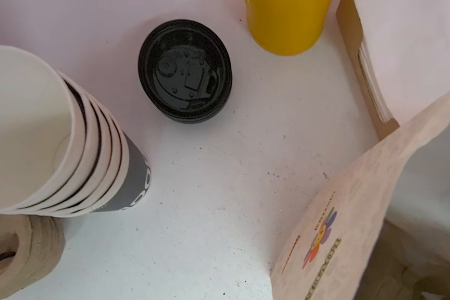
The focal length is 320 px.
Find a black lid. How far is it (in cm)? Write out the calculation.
Location: (184, 61)
Edges: (139, 77), (230, 64)
Size in pixels = √((230 − 139)² + (77 − 64)²) = 92 px
Physical size ≈ 9.1 cm
Distance from the camera = focal length × physical size ÷ size in pixels = 320 × 9.1 ÷ 92 = 31.7 cm
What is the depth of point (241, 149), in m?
0.36
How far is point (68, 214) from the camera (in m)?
0.23
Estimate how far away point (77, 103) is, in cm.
18.9
